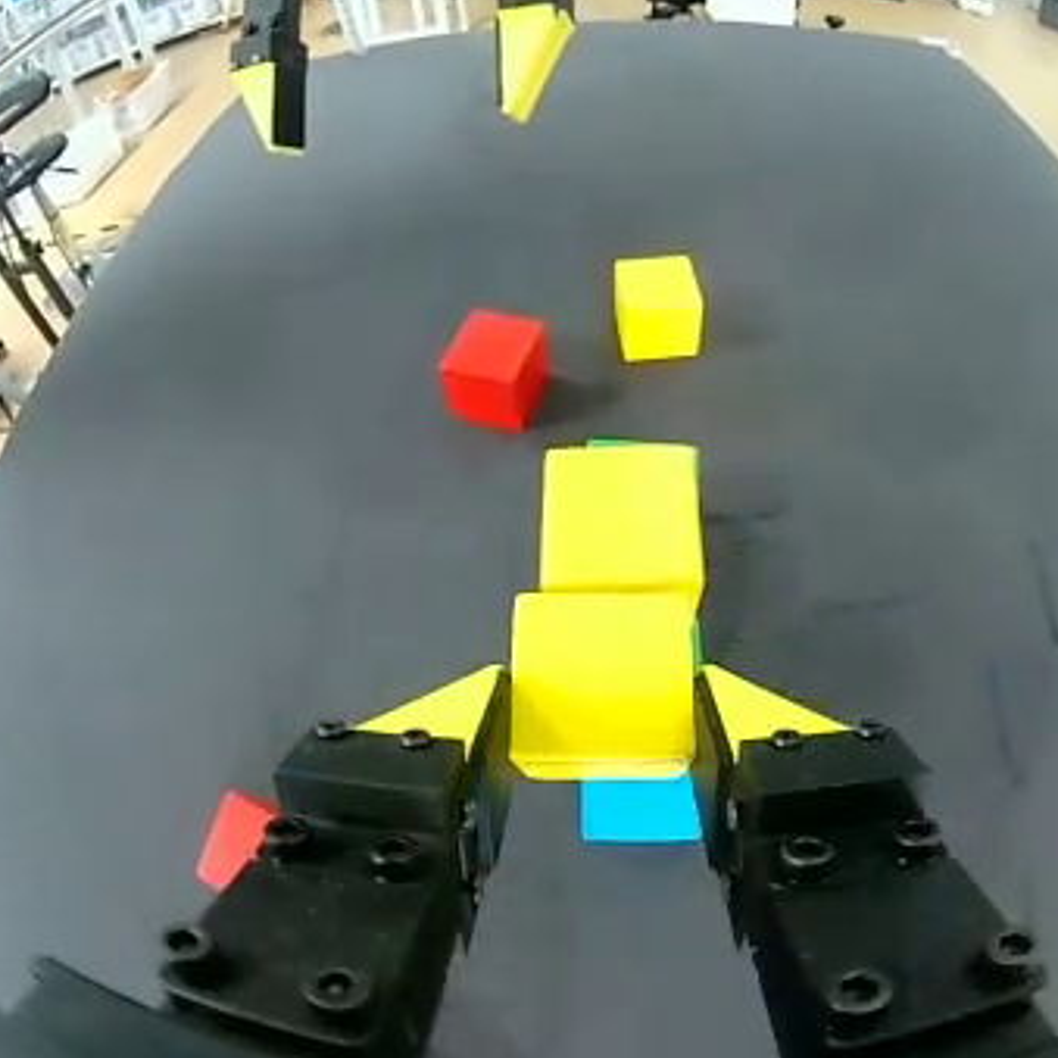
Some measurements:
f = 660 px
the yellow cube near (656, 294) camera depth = 9.8 inches.
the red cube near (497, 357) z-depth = 9.1 inches.
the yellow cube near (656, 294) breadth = 1.3 inches.
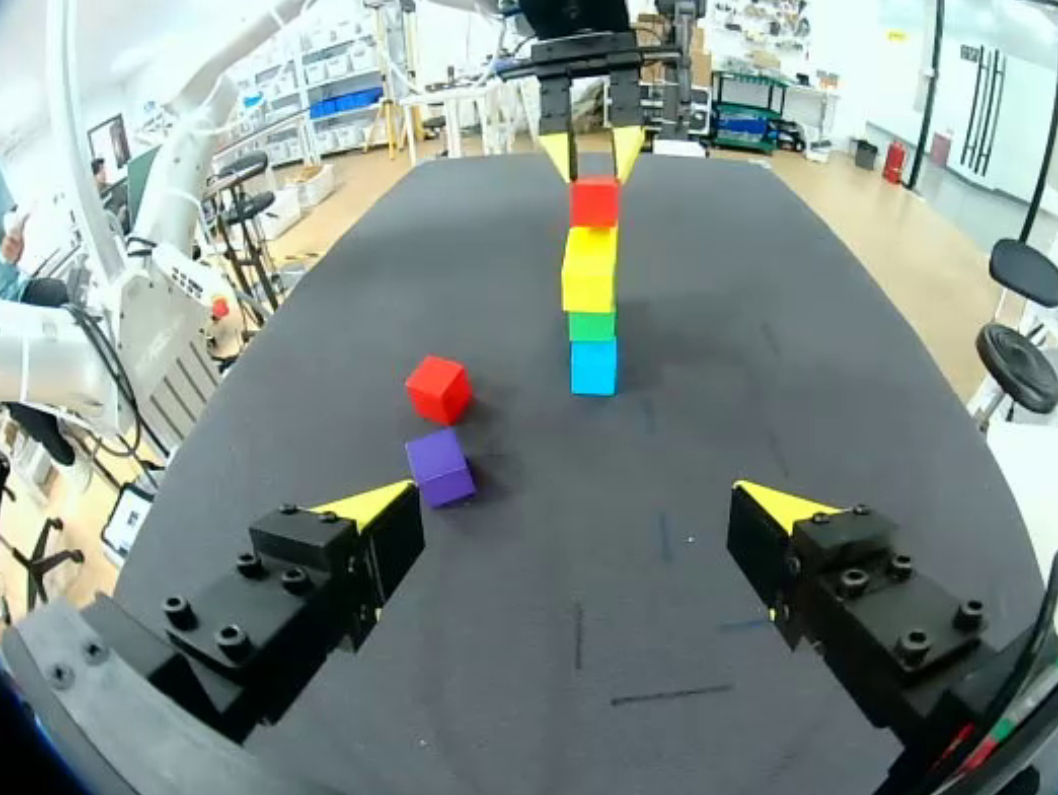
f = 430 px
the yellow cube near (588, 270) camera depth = 10.0 inches.
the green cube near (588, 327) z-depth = 11.0 inches.
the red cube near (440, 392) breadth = 1.7 inches.
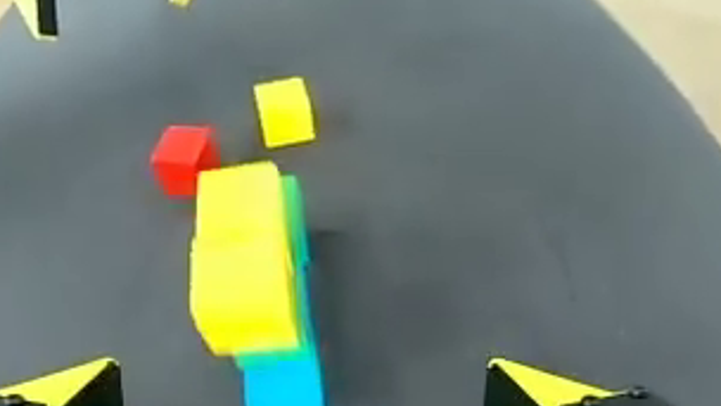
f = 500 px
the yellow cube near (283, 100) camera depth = 12.0 inches.
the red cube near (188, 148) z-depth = 11.2 inches.
